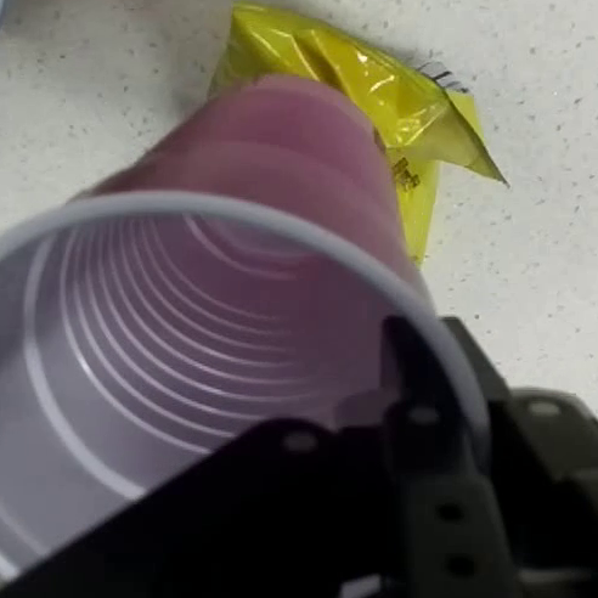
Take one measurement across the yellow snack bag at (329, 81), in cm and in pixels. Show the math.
Real size ≈ 10.0 cm
Edge pixels: (237, 4), (437, 171)
Apparent size = √((437 - 237)² + (171 - 4)²) = 261 px
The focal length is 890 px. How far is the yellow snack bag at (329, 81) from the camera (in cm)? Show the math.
Distance from the camera = focal length × real size / apparent size = 890 × 10.0 / 261 = 34.1 cm
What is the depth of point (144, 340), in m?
0.203
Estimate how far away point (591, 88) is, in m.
0.343
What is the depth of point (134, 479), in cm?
17.5
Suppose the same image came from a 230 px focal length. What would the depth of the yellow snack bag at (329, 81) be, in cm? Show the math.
Distance from the camera = focal length × real size / apparent size = 230 × 10.0 / 261 = 8.8 cm
